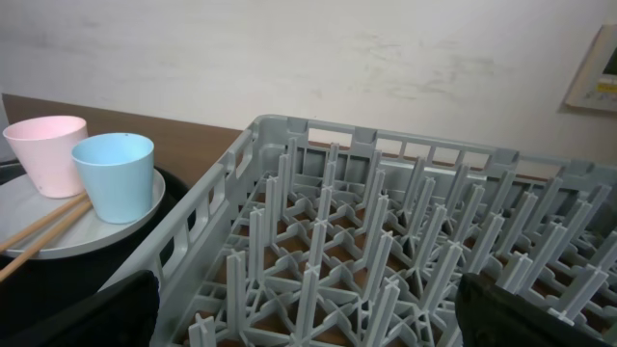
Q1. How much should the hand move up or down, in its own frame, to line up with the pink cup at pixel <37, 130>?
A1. down 3.9 cm

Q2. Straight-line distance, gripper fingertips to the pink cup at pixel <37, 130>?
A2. 44.1 cm

